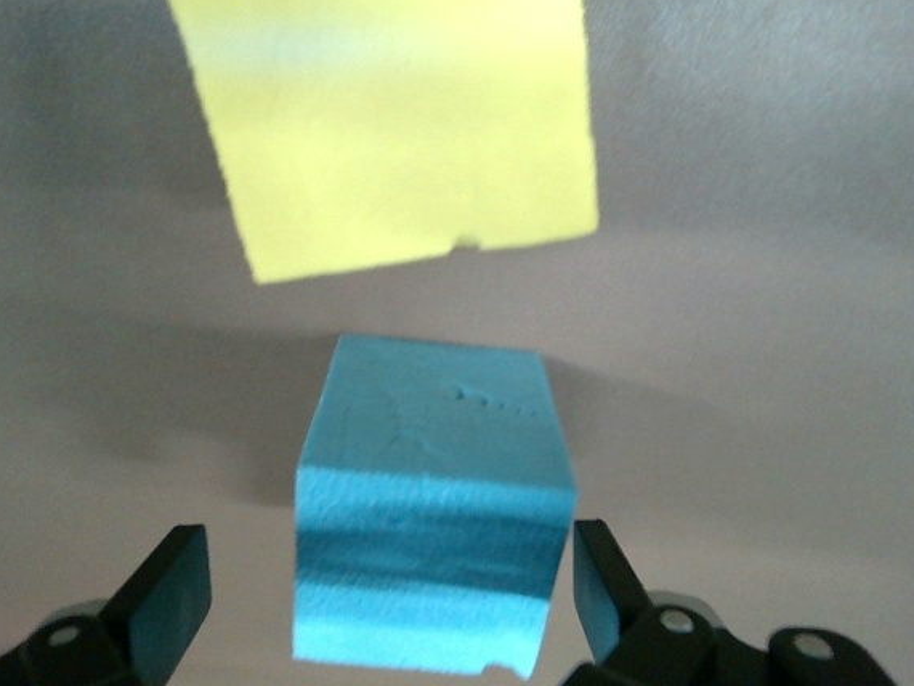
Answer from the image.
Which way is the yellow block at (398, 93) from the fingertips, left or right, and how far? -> right by 0.2 centimeters
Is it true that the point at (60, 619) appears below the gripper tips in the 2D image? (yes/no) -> yes
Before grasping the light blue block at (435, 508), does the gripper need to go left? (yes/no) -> no
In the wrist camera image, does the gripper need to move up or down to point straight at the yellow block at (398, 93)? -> up
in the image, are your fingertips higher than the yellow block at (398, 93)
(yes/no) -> no
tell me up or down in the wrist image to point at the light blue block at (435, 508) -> up
